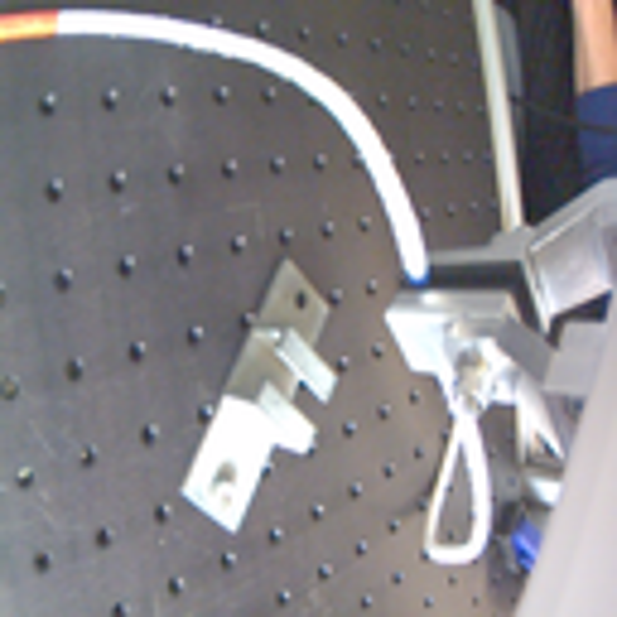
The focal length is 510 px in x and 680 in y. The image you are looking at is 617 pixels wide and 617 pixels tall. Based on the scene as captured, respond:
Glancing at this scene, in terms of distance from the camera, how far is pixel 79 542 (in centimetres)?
17.1

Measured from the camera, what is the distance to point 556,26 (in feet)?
2.489

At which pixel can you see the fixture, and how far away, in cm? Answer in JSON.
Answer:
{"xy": [267, 402], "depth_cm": 18.9}

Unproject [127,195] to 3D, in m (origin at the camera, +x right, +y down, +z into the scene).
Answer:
(-0.068, -0.033, 0.186)

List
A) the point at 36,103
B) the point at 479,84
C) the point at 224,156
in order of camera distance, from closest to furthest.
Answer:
the point at 36,103
the point at 224,156
the point at 479,84

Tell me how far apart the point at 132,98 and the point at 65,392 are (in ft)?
0.288

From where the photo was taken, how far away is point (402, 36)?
0.281 m

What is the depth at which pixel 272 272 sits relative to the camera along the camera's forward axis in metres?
0.224

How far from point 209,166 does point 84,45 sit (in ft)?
0.207

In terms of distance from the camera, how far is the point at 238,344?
0.702 feet

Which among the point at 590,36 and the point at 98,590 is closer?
the point at 98,590

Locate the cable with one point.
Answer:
[344,113]

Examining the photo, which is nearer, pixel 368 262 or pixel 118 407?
pixel 118 407

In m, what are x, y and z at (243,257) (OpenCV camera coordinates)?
(-0.026, -0.017, 0.215)

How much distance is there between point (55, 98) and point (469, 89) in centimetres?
26.0

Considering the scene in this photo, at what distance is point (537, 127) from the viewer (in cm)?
80.7

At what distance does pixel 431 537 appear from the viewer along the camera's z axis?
11.31 inches

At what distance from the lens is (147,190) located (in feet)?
0.624
